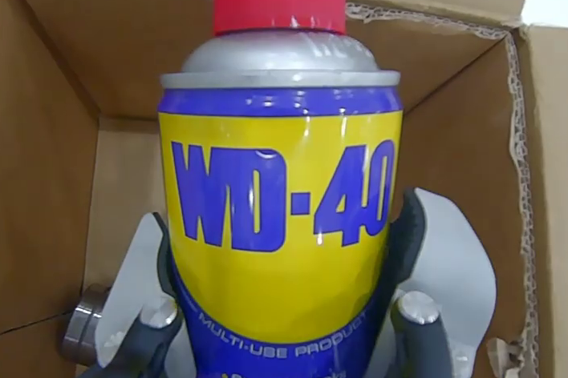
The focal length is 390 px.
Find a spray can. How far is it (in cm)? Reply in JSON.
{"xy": [281, 118], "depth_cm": 7.7}
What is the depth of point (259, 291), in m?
0.089
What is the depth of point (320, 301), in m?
0.091
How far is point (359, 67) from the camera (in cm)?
8.6
